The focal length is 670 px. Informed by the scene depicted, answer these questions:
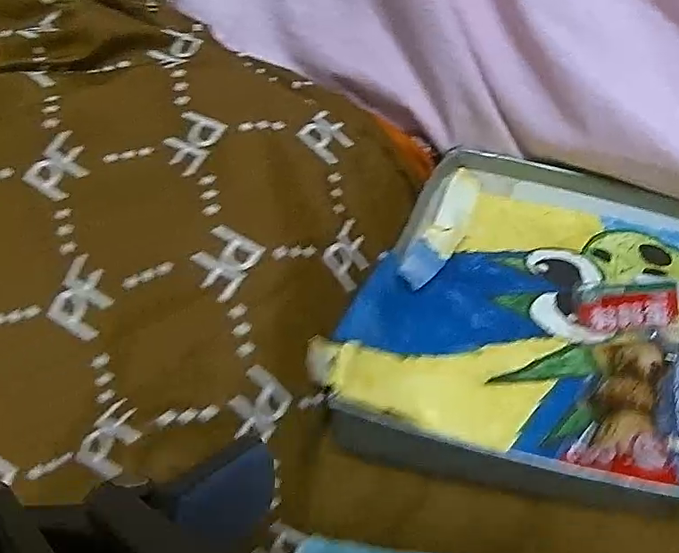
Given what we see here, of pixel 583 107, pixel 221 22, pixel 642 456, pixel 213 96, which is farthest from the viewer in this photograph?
pixel 221 22

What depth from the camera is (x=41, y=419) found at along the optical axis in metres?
0.284

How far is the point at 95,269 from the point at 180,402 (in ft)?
0.261

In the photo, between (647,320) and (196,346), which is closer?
(196,346)

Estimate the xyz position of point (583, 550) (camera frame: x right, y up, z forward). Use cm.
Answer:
(10.9, -12.9, 27.7)

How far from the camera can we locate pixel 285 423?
303 millimetres

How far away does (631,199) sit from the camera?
44.5 centimetres

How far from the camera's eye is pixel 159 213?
32.2 centimetres

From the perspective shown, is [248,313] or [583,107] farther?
[583,107]

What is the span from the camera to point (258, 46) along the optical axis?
47.2cm

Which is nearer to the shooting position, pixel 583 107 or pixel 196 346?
pixel 196 346

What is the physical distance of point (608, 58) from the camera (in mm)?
404

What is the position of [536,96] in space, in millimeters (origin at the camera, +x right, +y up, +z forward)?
(131, 123, 429)

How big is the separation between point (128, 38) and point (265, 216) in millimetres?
142

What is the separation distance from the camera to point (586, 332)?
37.6cm

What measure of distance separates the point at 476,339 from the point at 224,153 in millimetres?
174

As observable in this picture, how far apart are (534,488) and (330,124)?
0.223m

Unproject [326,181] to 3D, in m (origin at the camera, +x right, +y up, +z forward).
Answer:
(-0.008, 0.050, 0.356)

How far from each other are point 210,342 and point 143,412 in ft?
0.143

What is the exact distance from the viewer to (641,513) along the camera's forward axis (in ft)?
0.908

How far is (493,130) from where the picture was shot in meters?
0.452

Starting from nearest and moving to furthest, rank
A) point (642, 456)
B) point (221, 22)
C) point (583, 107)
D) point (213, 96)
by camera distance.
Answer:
1. point (642, 456)
2. point (213, 96)
3. point (583, 107)
4. point (221, 22)

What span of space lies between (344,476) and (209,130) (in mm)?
190
